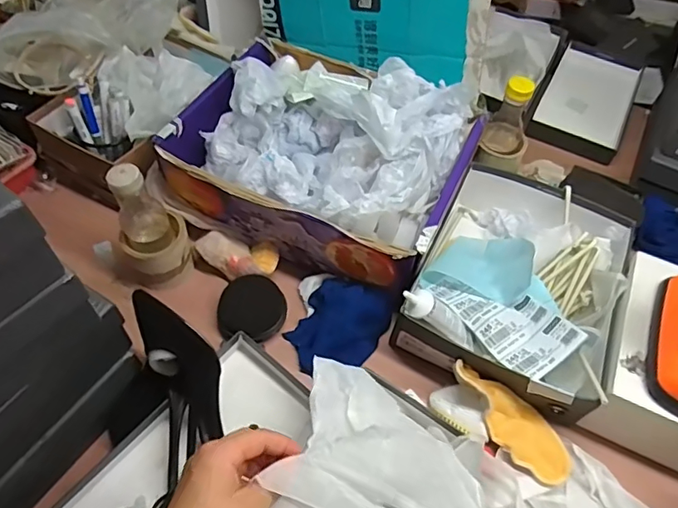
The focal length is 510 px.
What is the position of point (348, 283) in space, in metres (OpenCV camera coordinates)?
(0.013, 0.041, 0.716)

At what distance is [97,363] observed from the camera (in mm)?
550

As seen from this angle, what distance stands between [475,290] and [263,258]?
308 mm

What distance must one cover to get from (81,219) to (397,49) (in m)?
0.60

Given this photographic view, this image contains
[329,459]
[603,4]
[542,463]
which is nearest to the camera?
[329,459]

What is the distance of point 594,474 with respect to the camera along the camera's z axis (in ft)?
1.96

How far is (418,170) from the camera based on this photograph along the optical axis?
0.65 m

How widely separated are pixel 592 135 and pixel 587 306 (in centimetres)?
40.3

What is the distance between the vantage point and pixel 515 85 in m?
0.76

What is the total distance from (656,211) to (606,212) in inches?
5.03

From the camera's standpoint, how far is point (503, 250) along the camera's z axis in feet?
2.46

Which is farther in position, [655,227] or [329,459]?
[655,227]

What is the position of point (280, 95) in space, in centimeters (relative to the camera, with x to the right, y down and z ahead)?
(-9.2, -24.8, 80.6)

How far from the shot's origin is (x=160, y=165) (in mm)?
747

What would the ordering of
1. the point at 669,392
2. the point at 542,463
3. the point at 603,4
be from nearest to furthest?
the point at 669,392 < the point at 542,463 < the point at 603,4

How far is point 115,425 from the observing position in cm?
63.9

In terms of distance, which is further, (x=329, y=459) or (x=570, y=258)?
(x=570, y=258)

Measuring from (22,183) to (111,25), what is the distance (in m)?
0.29

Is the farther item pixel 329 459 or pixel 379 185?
pixel 379 185

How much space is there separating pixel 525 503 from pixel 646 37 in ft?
7.32

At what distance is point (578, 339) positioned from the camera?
0.64m

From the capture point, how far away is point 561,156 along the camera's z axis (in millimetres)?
935

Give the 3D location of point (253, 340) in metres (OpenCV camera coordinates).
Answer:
(-0.113, 0.114, 0.675)
